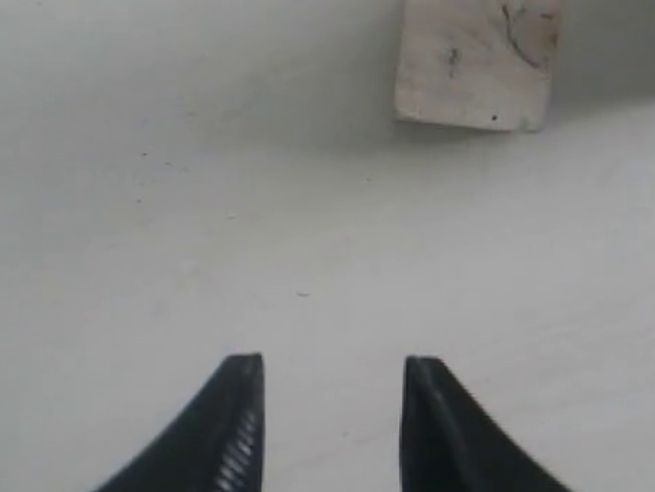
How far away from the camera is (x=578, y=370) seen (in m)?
0.230

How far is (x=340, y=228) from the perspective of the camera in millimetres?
229

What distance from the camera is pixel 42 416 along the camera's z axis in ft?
0.804

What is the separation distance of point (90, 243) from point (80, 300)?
0.020 meters

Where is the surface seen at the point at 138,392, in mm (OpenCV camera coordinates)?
(-65, 50, 241)

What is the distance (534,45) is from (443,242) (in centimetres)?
7.2

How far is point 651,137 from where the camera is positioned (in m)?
0.217

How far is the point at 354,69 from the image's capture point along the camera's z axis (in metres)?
0.221

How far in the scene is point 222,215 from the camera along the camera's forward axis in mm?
231

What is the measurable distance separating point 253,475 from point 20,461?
174mm

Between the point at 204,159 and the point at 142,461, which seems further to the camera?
the point at 204,159

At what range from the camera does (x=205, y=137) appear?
0.227m

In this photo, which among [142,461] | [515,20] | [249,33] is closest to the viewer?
[142,461]

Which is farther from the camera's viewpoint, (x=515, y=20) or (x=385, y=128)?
(x=385, y=128)

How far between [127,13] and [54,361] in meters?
0.120

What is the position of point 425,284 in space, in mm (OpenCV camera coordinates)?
(32, 13, 229)

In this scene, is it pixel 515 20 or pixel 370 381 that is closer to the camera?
pixel 515 20

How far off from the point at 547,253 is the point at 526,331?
0.027 metres

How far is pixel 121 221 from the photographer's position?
233 mm

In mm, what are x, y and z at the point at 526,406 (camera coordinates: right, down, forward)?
(66, 54, 233)

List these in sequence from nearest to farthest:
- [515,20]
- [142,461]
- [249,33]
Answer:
[142,461] < [515,20] < [249,33]

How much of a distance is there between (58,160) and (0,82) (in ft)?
0.104

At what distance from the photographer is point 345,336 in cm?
23.4
